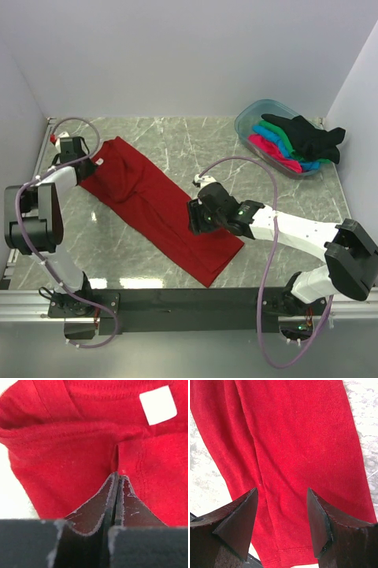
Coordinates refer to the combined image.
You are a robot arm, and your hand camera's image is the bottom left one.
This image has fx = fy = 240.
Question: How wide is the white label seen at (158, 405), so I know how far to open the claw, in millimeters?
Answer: Approximately 28 mm.

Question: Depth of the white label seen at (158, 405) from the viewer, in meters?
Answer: Approximately 0.20 m.

